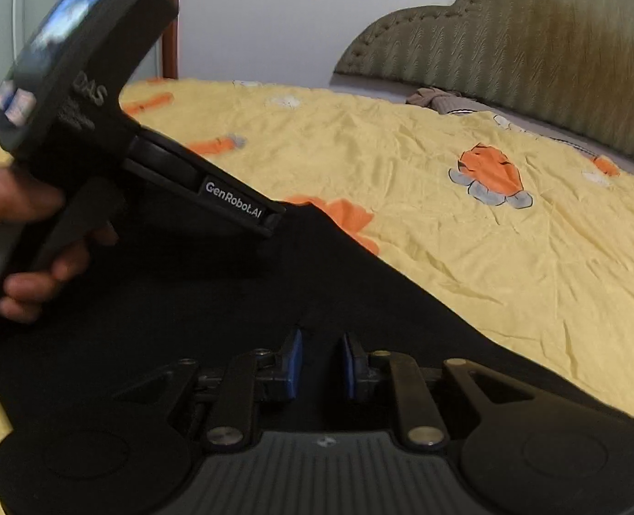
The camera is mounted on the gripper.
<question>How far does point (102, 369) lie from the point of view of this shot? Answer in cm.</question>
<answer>12.9 centimetres</answer>
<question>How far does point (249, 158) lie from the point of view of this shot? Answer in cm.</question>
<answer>34.4 centimetres</answer>
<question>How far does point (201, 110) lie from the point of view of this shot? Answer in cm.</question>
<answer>48.4 centimetres</answer>
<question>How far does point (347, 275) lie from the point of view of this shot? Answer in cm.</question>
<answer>19.9 centimetres</answer>
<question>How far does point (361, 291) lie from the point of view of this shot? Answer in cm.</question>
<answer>19.1 centimetres</answer>
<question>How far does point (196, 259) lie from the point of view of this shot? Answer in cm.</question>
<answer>19.8 centimetres</answer>
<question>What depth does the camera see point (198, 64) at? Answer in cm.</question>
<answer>127.8 centimetres</answer>
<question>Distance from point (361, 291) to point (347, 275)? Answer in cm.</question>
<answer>1.4 centimetres</answer>
